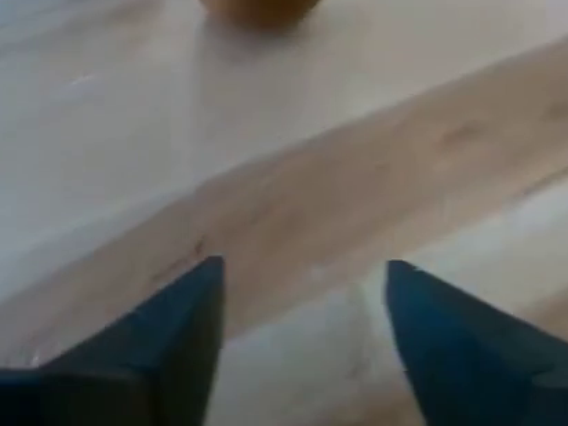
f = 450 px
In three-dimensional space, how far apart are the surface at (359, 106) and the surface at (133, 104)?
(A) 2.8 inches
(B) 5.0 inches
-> A
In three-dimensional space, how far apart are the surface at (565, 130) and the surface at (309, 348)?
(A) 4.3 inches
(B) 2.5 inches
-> A
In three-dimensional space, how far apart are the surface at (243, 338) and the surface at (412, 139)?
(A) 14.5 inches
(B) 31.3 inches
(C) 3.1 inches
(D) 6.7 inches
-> C
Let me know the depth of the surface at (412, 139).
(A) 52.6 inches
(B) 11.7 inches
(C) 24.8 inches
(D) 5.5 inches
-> D
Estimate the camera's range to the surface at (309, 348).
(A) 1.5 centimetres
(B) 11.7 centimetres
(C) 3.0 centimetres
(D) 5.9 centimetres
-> B
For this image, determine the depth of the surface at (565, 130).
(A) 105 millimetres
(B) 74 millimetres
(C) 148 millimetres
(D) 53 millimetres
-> C
